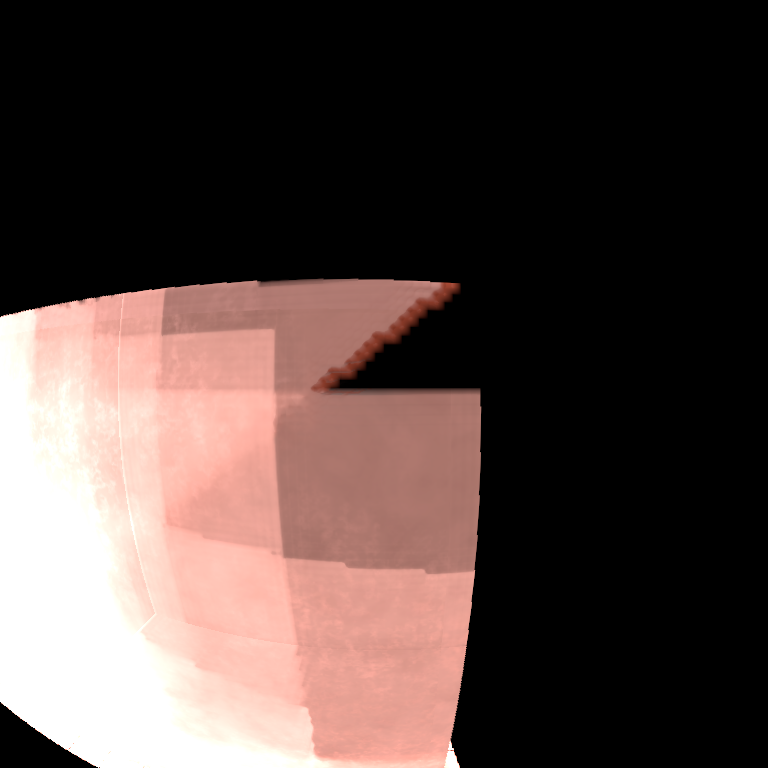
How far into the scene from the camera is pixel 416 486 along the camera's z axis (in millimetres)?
1024

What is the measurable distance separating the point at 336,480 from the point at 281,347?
443 millimetres

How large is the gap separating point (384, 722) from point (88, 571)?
141.0 centimetres

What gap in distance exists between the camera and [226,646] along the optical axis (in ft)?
3.008

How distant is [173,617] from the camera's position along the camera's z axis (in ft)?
2.968

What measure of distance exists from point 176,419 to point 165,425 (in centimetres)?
5.0

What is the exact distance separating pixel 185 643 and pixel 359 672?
69.7 centimetres

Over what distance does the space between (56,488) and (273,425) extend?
1.065m

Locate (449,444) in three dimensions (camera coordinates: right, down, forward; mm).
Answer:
(206, 190, 1042)

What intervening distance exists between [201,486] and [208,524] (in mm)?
132

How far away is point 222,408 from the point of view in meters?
0.985

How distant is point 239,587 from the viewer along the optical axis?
946mm

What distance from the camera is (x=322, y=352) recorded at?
102.5 centimetres

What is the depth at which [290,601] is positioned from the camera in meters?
0.959

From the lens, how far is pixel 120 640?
0.857 metres

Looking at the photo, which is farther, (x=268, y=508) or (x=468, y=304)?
(x=468, y=304)

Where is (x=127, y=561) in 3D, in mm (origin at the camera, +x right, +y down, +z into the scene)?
(-975, 675, 904)

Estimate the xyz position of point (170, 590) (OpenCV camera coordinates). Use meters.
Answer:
(-0.788, 0.763, 0.915)

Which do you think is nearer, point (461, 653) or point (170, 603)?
point (170, 603)

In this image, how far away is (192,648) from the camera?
89.9 centimetres
